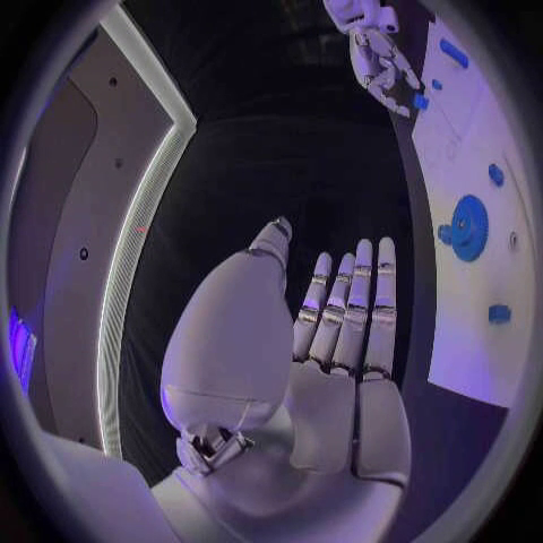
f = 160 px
1. Can you measure the surface at (x=195, y=279) to the surface at (x=154, y=203) in mm? No need to be exact.
636 mm.
2. The surface at (x=156, y=172) is how far from the camera in mm? No need to be exact.
703 mm.
3. How far away from the viewer does the surface at (x=195, y=279) sit in mm? No need to be exact.
442 mm.
4. Find the depth of the surface at (x=154, y=203). Use mm. No need to be exact.
718 mm.
5. Between the surface at (x=140, y=197) and the surface at (x=156, y=172), how far is it in mm? No need to be exact.
158 mm.
6. From the camera, how far is the surface at (x=140, y=197) in mm? No need to be exact.
651 mm.
